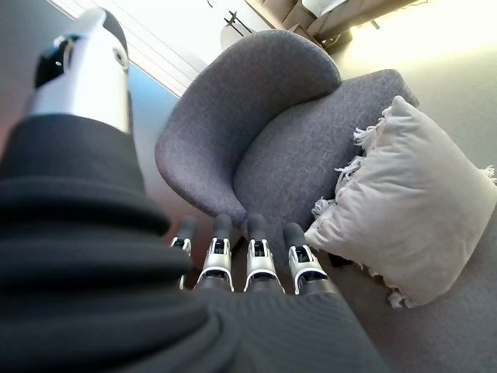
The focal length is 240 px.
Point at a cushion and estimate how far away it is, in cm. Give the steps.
Position in the image: (409, 213)
Endpoints: (366, 265), (450, 140)
Size in pixels = √((450 - 366)² + (265 - 140)²) = 151 px
Real size ≈ 33.2 cm
Distance = focal length × real size / size in pixels = 240 × 33.2 / 151 = 52.8 cm
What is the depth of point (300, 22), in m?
2.06
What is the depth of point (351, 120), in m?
0.66
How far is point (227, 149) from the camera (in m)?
1.13
